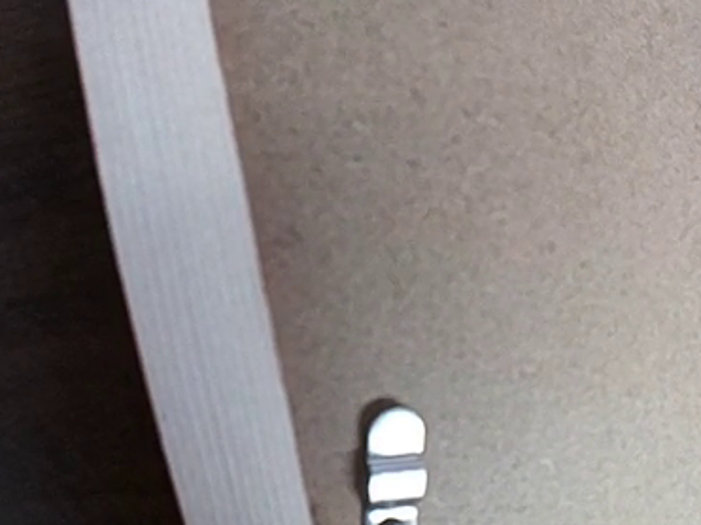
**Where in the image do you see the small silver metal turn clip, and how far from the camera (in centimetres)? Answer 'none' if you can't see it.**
column 392, row 486, 9 centimetres

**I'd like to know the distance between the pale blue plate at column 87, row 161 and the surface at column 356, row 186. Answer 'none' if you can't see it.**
none

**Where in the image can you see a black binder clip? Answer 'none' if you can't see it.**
none

